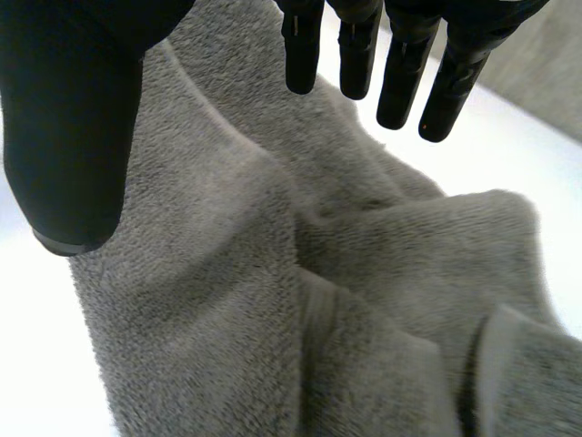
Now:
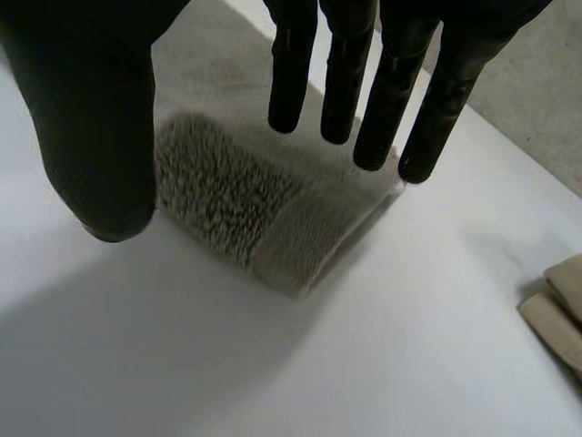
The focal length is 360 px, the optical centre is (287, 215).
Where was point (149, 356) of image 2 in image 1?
out of view
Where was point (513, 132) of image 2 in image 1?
out of view
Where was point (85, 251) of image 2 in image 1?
out of view
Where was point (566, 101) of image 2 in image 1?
out of view
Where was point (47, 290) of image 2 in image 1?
out of view
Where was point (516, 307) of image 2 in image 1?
out of view
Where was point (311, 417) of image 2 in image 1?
out of view
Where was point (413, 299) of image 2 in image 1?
out of view
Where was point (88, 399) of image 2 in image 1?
out of view
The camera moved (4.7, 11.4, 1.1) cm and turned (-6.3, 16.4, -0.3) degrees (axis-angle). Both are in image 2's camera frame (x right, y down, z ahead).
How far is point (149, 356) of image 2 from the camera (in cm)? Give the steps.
In image 1: out of view, so can't triangulate
Depth ≈ 11.3 cm
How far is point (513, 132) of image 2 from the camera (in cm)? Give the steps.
In image 1: out of view, so can't triangulate
Depth ≈ 57.8 cm
